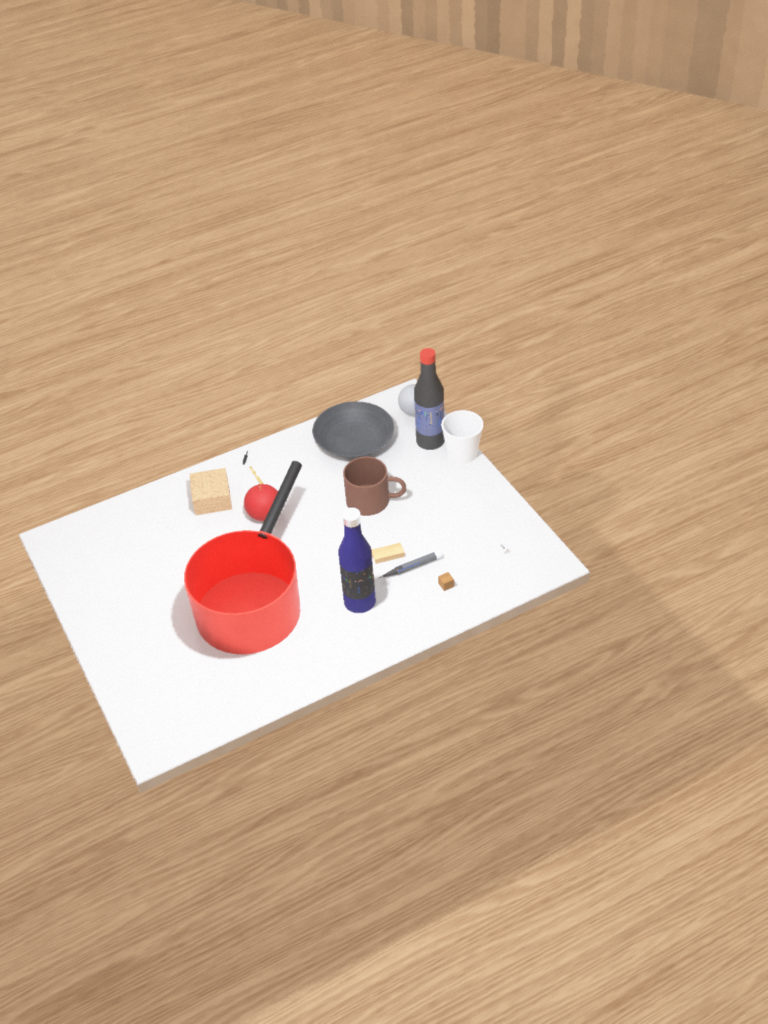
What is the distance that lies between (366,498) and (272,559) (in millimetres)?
230

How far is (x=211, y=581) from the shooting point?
235.1cm

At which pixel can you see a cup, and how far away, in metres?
(462, 435), 2.588 metres

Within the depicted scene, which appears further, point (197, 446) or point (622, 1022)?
point (197, 446)

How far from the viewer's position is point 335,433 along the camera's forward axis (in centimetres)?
264.1

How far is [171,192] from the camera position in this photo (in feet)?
15.55

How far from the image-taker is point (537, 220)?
14.734 ft

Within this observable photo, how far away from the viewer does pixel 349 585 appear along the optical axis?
2252 millimetres

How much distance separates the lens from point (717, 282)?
4.18 m

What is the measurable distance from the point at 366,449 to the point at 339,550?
17.13 inches

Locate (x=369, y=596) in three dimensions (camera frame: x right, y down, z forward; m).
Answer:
(-0.026, 0.153, 2.282)

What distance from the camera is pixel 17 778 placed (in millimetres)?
2975

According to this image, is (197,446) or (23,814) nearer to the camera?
(23,814)

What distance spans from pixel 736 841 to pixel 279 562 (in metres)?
1.23

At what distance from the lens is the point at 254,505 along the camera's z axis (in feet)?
7.99

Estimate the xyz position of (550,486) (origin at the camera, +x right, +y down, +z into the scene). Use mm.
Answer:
(470, -72, 3561)

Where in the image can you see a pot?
(246, 584)

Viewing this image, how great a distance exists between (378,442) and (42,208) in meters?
2.64

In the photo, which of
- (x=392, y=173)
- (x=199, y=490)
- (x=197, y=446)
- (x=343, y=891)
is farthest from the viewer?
(x=392, y=173)
